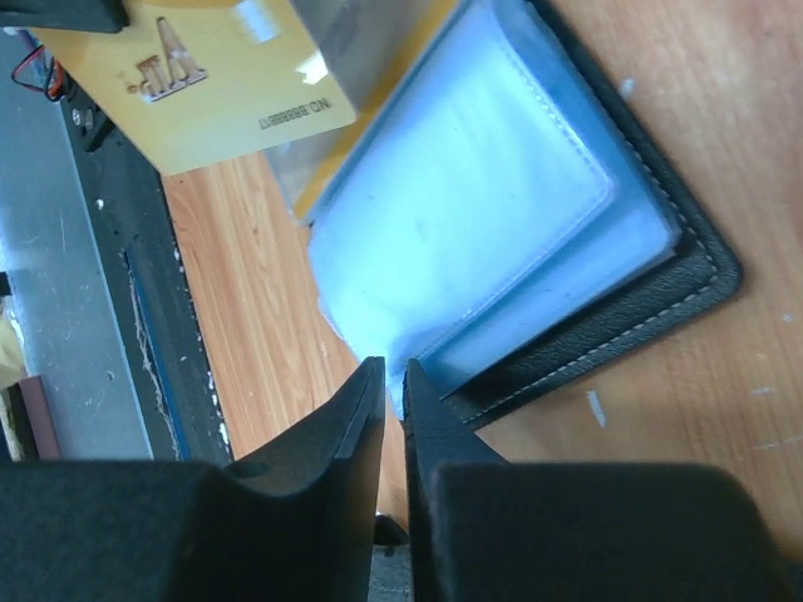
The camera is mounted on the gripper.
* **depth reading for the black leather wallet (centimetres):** 10
